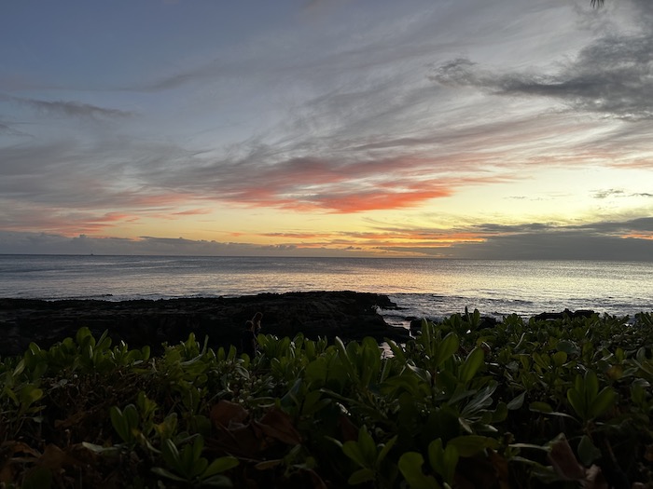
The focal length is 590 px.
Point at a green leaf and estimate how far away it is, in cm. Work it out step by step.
Pixel: (472, 444)
Opposite edges: (447, 445), (498, 442)
Apparent span = √((498 − 447)² + (445 − 442)²) = 51 px
Real span ≈ 7.8 cm
Distance = focal length × real span ÷ apparent span = 590 × 7.8 ÷ 51 = 90.2 cm
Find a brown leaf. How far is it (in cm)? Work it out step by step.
Pixel: (279, 427)
Opposite edges: (263, 416), (300, 442)
Apparent span = √((300 − 263)² + (442 − 416)²) = 45 px
Real span ≈ 7.7 cm
Distance = focal length × real span ÷ apparent span = 590 × 7.7 ÷ 45 = 101.0 cm
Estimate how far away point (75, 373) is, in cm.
149.5
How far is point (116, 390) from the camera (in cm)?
138.3
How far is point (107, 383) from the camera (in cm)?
142.9
